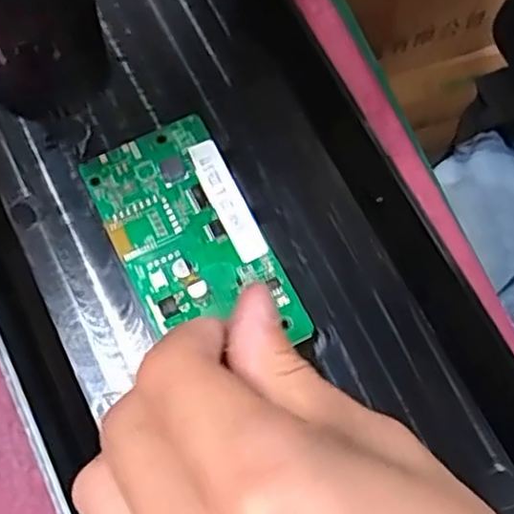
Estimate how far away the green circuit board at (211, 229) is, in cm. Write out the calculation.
Edges: (177, 119), (299, 344)
Actual span ≈ 8.8 cm
Apparent span = √((299 − 177)² + (344 − 119)²) = 256 px
Focal length ≈ 690 px
Distance = focal length × actual span ÷ apparent span = 690 × 8.8 ÷ 256 = 23.7 cm
